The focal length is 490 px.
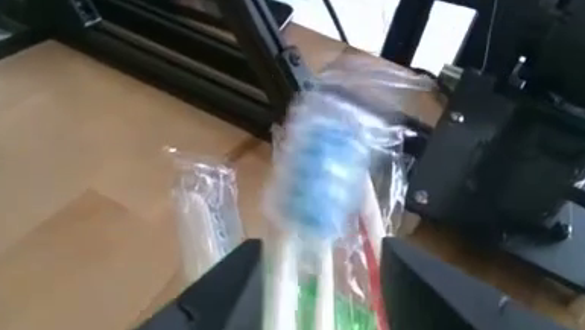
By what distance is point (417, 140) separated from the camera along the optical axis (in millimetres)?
339

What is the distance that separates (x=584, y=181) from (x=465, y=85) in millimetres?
152

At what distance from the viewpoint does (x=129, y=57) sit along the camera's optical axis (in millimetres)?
370

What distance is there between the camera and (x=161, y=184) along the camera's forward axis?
29.0cm

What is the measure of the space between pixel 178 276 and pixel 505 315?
0.20 m

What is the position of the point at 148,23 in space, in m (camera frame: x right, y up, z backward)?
(-0.116, 0.113, -0.393)

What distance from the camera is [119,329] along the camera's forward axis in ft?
0.71

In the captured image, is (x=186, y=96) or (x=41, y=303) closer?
(x=41, y=303)

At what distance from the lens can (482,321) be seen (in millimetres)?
68

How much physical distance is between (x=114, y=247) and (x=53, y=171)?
68 mm

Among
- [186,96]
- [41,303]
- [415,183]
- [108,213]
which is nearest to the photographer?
[41,303]

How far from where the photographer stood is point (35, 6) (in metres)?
0.36

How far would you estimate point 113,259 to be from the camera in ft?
0.80

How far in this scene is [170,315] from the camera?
68 mm

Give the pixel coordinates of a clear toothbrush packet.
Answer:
(310, 225)

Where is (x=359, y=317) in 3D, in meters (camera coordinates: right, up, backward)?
(0.024, -0.055, -0.178)

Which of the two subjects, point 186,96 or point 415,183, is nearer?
point 415,183

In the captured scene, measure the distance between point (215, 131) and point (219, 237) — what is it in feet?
0.59
